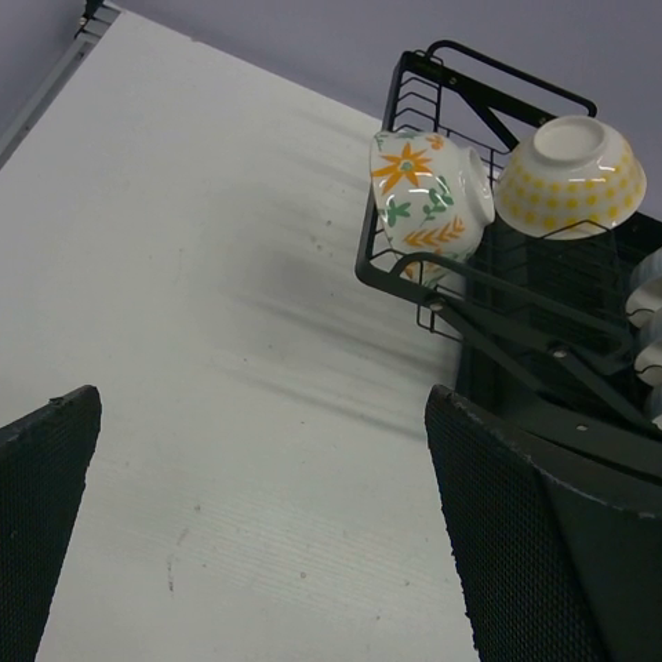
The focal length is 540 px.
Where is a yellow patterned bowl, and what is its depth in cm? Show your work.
Pixel: (573, 182)
Edge pixels: (537, 131), (594, 234)
Apparent size = sqrt((594 - 537)**2 + (234 - 131)**2) = 118 px
Real size ~ 9.6 cm
Distance from the camera = focal length * real size / apparent size = 540 * 9.6 / 118 = 43.9 cm
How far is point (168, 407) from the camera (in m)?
0.427
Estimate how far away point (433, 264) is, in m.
0.343
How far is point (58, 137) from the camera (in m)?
0.518
